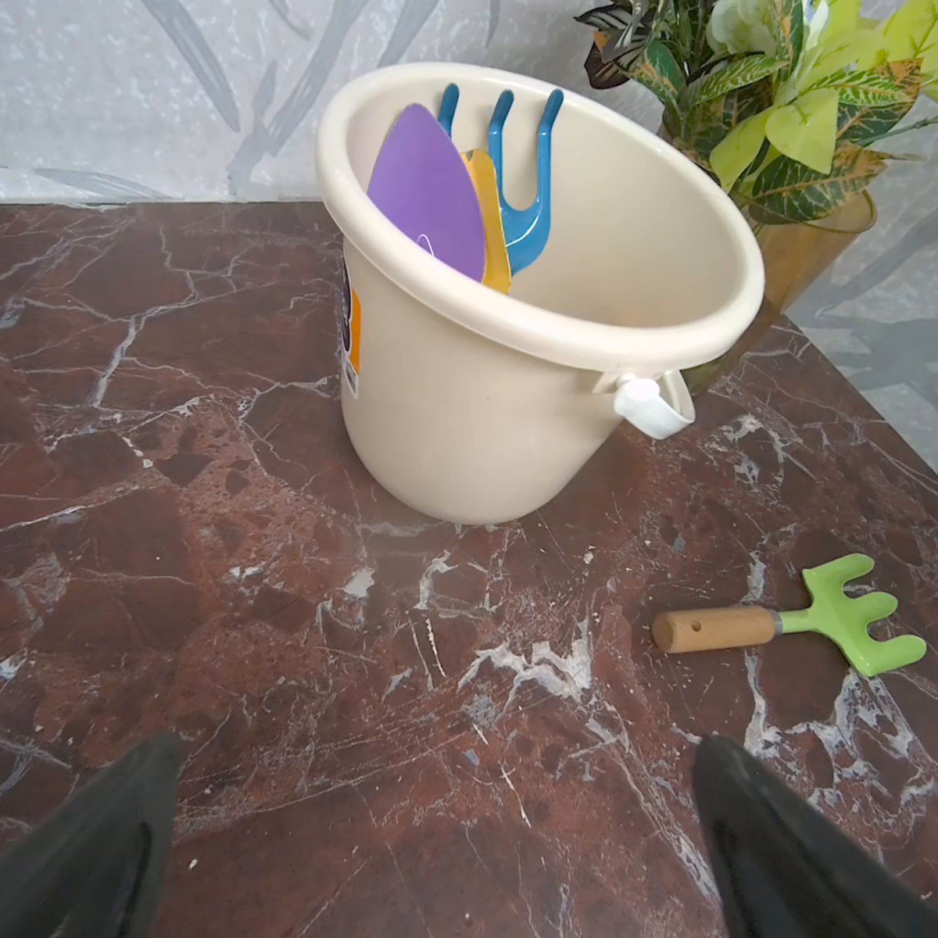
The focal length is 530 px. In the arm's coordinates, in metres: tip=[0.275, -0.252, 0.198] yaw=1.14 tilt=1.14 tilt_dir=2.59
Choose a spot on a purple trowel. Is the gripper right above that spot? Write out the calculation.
Purple trowel: pixel (421, 190)
Going straight down, the gripper lands at: (332, 844)
Gap right in the image ≈ 0.005 m
Gap up in the image ≈ 0.276 m
Image right, in the arm's axes = (cos(yaw), sin(yaw)) = (cos(1.14), sin(1.14)) = (0.418, 0.909)
Image up, in the arm's axes = (-sin(yaw), cos(yaw)) = (-0.909, 0.418)
Move = gap right * image right + gap up * image up = 0.005 * (0.418, 0.909) + 0.276 * (-0.909, 0.418) = (-0.249, 0.120) m
Target = tip + move = (0.275, -0.252) + (-0.249, 0.120) = (0.026, -0.132) m
Distance to move = sqrt((-0.249)^2 + 0.120^2) = 0.276 m
Lined up (within 0.02 m)? 0.276 >= 0.02, so no
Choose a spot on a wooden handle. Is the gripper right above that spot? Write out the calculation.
Wooden handle: pixel (697, 630)
Going straight down, the gripper lands at: (332, 844)
Gap right in the image ≈ 0.206 m
Gap up in the image ≈ 0.102 m
Image right, in the arm's axes = (cos(yaw), sin(yaw)) = (cos(1.14), sin(1.14)) = (0.418, 0.909)
Image up, in the arm's axes = (-sin(yaw), cos(yaw)) = (-0.909, 0.418)
Move = gap right * image right + gap up * image up = 0.206 * (0.418, 0.909) + 0.102 * (-0.909, 0.418) = (-0.007, 0.230) m
Target = tip + move = (0.275, -0.252) + (-0.007, 0.230) = (0.268, -0.022) m
Distance to move = sqrt((-0.007)^2 + 0.230^2) = 0.230 m
Lined up (within 0.02 m)? 0.230 >= 0.02, so no
